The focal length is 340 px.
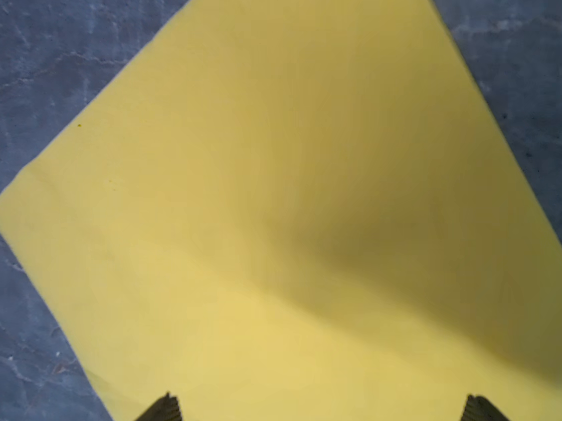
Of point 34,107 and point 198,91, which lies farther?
point 34,107

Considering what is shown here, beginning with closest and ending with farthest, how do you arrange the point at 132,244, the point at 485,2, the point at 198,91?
1. the point at 485,2
2. the point at 198,91
3. the point at 132,244

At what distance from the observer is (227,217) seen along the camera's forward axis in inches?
5.32

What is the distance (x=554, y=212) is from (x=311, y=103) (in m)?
0.085

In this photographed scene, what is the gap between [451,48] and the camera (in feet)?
0.330

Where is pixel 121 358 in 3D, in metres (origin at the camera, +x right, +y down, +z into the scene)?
(-0.073, 0.065, 0.165)

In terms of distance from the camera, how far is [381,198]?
0.374ft

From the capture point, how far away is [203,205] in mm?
138

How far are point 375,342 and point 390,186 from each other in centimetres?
5.5

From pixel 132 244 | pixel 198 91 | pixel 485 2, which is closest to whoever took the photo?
pixel 485 2

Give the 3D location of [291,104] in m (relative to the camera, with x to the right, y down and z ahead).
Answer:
(0.004, -0.034, 0.120)

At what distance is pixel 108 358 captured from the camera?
168 mm

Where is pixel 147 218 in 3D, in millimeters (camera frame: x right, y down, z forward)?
(-54, 3, 148)

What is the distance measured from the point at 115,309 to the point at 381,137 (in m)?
0.136

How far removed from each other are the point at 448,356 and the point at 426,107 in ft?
0.268

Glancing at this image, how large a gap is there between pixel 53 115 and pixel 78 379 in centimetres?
12.0

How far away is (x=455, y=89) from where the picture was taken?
10.1 centimetres

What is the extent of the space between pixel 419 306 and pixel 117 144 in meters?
0.132

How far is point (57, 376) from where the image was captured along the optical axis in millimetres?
186

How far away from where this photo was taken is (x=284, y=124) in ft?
0.399

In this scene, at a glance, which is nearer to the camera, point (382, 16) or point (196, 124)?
point (382, 16)

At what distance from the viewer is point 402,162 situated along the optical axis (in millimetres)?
110

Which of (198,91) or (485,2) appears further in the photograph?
(198,91)
